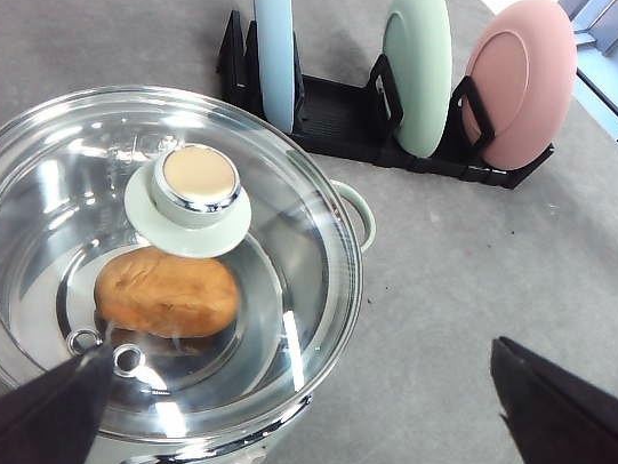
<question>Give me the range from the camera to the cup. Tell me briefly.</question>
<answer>The camera can't see the cup from here.</answer>
<question>Can you see an orange-brown potato?</question>
<answer>yes</answer>
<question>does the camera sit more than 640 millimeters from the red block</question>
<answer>I don't see any red block in this image.</answer>
<question>If I'm looking through this camera, how far away is the pink plate? Tell me briefly.</question>
<answer>Close to 573 millimeters.</answer>
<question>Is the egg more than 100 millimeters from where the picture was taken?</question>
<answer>I don't see the egg anywhere in the frame.</answer>
